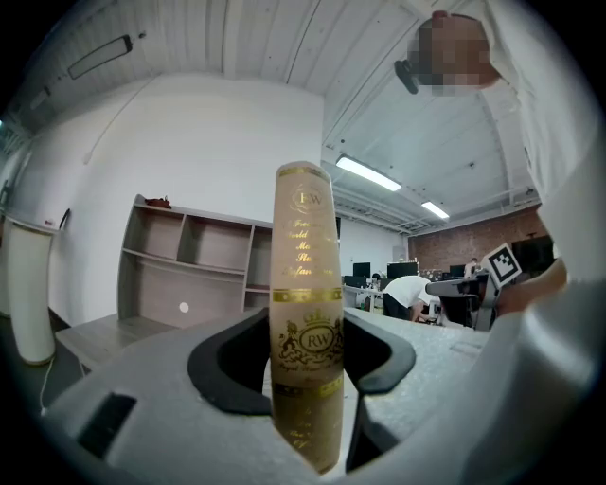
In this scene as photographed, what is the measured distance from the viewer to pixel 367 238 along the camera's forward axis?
441.8 centimetres

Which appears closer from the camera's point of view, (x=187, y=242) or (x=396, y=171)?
(x=187, y=242)

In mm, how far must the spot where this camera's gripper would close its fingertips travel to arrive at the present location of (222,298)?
685

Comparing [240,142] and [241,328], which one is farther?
[240,142]

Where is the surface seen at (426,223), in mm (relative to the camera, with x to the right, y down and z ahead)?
(4145, -591, 3965)

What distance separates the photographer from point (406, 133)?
1456 millimetres

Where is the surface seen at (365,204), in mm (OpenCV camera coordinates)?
(1573, -928, 3418)

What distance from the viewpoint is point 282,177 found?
107 millimetres

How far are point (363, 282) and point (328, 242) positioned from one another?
3209 mm

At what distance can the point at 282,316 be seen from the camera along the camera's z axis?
0.263ft

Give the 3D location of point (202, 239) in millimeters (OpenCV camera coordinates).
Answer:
(-509, -7, 627)

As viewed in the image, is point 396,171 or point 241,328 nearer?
point 241,328

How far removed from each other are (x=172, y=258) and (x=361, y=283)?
10.427ft

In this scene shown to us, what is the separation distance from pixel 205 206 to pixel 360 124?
6.721 ft

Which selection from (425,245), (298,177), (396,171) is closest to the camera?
(298,177)

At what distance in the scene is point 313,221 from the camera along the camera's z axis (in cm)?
9.8

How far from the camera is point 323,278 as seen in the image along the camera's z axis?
87mm

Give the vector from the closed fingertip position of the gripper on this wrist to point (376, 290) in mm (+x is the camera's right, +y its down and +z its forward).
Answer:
(1424, 937, 2470)

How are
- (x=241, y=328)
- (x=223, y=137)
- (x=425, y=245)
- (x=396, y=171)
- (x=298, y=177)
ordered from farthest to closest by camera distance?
(x=425, y=245) → (x=396, y=171) → (x=223, y=137) → (x=298, y=177) → (x=241, y=328)

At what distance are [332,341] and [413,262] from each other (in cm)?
266.5

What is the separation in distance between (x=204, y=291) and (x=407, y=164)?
3.147m

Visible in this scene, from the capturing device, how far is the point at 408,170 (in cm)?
214.6

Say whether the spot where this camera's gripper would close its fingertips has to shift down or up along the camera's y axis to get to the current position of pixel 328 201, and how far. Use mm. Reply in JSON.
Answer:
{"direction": "up", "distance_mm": 84}

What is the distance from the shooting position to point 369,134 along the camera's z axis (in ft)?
5.384

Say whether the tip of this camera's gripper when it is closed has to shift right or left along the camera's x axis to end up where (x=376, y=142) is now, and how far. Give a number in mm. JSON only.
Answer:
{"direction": "right", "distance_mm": 1072}

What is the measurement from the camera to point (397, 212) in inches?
145.53

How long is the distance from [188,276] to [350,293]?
12.631 ft
